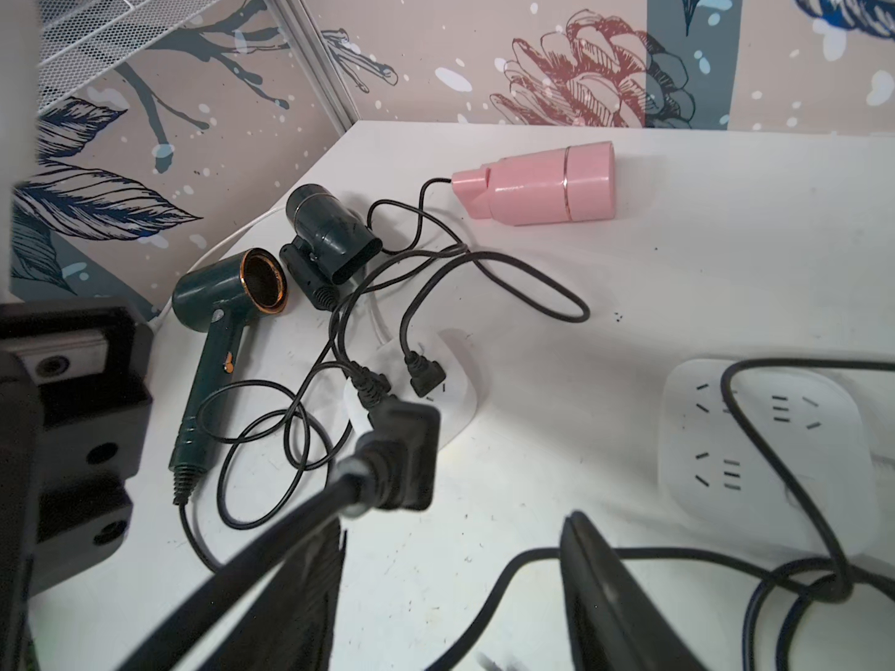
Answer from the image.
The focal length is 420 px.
Which would a lidar pulse from the camera bounce back from sooner: the pink blow dryer or the white power strip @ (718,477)?
a. the white power strip
b. the pink blow dryer

a.

Turn the picture a full 360 degrees. Is the white power strip now to the right or left of the pink blow dryer?
a. left
b. right

b.

Calling sorted(objects, key=lambda o: o.y) on pixel coordinates with y pointing down, which is last, the white power strip or the black plug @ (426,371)?
a. the black plug
b. the white power strip

b.

From the camera's view, which side of the pink blow dryer should you push, right or left, to slide it away from the white power strip?
a. right
b. left

a.

Suppose a depth sensor read the white power strip as exactly as far away as the pink blow dryer, and the reading for the pink blow dryer was accurate. Was the reading for the white power strip too low or too high?
a. too low
b. too high

b.

